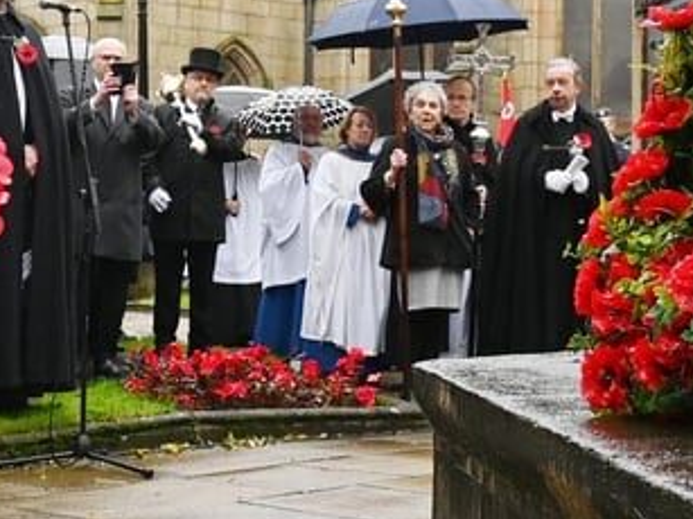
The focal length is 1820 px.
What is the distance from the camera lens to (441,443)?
576 cm

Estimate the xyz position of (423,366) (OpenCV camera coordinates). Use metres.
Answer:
(0.25, 0.35, 6.00)

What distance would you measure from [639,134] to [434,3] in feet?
32.6

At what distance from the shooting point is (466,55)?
26108mm

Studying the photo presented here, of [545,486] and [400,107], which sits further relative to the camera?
[400,107]

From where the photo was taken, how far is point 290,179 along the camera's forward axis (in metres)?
14.3

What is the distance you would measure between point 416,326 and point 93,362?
2.35 meters

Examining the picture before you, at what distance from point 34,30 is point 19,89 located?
1.67 feet

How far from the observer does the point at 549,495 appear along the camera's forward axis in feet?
13.9

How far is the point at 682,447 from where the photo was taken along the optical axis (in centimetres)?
381

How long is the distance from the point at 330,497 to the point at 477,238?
5.10 metres

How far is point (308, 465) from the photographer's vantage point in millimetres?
8831

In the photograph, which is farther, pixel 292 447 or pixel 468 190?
pixel 468 190

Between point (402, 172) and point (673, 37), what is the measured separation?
6387 mm

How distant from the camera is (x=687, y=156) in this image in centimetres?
506

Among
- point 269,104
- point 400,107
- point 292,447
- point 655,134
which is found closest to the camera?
point 655,134

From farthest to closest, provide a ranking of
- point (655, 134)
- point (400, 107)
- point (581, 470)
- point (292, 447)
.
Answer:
1. point (400, 107)
2. point (292, 447)
3. point (655, 134)
4. point (581, 470)

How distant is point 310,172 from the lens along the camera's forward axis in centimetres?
1450

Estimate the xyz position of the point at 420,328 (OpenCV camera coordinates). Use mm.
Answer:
(499, 459, 12315)

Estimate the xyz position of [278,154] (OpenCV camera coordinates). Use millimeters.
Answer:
(-548, -849, 14724)

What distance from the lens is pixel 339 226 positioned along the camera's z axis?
12738mm

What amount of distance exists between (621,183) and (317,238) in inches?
313
